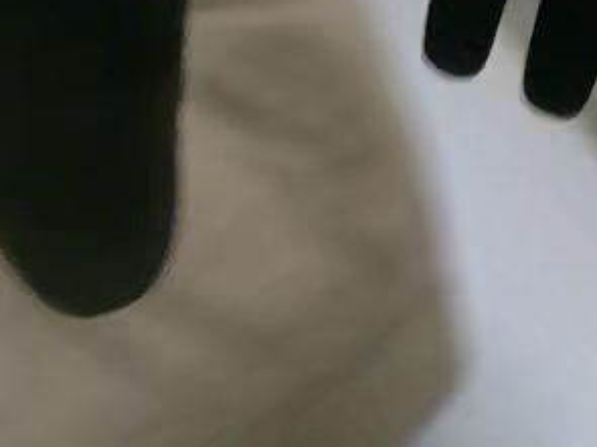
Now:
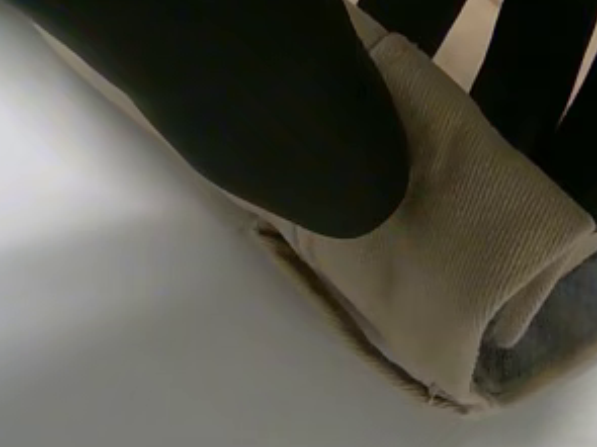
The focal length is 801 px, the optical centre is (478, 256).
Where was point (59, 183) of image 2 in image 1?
out of view
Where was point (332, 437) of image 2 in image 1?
out of view
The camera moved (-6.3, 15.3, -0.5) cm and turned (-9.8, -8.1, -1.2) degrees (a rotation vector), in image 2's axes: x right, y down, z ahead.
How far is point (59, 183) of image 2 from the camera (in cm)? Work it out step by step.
In image 1: out of view, so can't triangulate
Estimated depth ≈ 15.2 cm
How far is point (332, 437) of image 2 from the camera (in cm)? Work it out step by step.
In image 1: out of view, so can't triangulate
Estimated depth ≈ 15.5 cm
